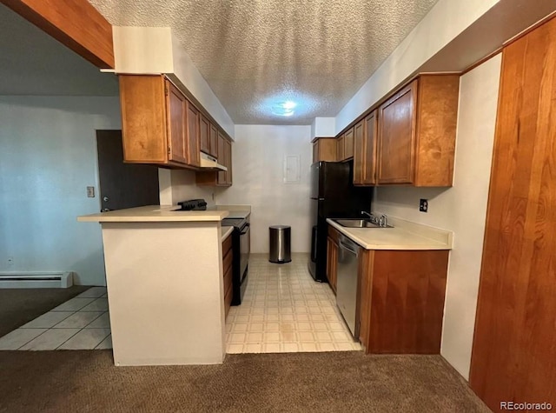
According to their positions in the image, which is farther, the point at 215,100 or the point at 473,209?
the point at 215,100

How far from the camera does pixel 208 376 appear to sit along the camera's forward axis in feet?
5.46

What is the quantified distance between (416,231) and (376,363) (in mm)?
1144

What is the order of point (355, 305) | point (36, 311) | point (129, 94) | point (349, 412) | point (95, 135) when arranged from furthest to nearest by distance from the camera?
1. point (95, 135)
2. point (36, 311)
3. point (355, 305)
4. point (129, 94)
5. point (349, 412)

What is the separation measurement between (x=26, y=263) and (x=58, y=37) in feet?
10.5

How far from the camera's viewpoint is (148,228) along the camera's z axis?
1.67m

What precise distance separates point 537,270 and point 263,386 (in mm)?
1691

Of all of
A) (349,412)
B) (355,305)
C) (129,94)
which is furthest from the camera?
(355,305)

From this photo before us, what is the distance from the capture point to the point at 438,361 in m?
1.78

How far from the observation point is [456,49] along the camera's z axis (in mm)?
1363

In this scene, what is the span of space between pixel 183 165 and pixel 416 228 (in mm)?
2203

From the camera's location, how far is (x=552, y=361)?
3.54 ft

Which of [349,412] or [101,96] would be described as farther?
[101,96]

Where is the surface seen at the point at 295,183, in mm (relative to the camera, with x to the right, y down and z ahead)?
(337, -428, 4449)

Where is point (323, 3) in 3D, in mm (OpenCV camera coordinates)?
(264, -1178, 1361)

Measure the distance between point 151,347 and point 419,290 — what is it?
208 cm

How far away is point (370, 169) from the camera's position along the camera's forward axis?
8.07 ft

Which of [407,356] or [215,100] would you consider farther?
[215,100]

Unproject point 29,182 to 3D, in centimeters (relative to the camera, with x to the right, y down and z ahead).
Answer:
(-314, -31, 296)

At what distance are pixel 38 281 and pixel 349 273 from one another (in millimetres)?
3885

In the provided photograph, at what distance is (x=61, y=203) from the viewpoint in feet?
9.87

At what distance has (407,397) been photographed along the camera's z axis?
1.50 m

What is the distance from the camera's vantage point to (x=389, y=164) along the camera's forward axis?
6.86 feet
